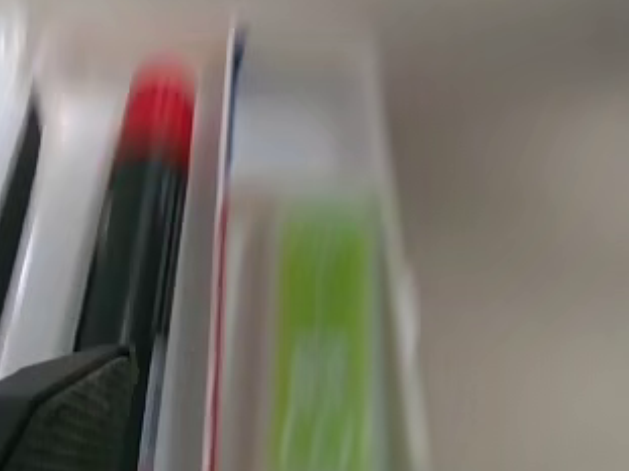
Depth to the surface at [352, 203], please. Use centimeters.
19.3
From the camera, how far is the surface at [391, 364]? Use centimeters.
16.9
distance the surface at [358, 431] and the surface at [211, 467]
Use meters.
0.029
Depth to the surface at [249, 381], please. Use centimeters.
16.6
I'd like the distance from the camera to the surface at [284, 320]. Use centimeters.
16.8
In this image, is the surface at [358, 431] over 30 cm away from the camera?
No
